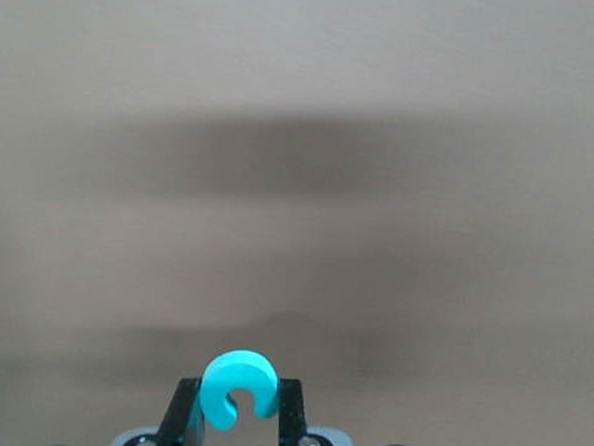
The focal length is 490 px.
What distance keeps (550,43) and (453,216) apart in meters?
0.068

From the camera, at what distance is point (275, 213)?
188mm

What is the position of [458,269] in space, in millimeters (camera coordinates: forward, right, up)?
(196, 64, -19)

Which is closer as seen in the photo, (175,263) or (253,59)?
(253,59)

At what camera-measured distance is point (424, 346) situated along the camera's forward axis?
20.5 cm

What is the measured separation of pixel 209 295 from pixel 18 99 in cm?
10.4

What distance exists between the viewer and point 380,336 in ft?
0.667

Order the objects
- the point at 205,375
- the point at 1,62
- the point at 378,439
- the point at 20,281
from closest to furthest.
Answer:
the point at 205,375 < the point at 1,62 < the point at 20,281 < the point at 378,439

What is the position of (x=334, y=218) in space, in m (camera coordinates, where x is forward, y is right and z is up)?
(0.189, 0.014, 0.002)

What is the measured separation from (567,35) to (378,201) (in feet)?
0.280

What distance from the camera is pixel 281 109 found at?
17.7cm

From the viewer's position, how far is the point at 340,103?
0.579 ft

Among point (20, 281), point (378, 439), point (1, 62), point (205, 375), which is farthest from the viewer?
point (378, 439)

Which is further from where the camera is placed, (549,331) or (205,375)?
(549,331)

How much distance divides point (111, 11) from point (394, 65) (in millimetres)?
101

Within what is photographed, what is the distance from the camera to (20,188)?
0.182 m

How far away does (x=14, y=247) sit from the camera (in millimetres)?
189

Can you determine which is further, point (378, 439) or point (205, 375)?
point (378, 439)

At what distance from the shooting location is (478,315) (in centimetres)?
20.1

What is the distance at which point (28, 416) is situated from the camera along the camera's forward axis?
0.212m

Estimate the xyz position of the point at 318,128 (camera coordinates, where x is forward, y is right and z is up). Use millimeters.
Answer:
(179, 8, 35)

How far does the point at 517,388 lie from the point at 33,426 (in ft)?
0.708

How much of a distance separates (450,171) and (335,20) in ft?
0.226
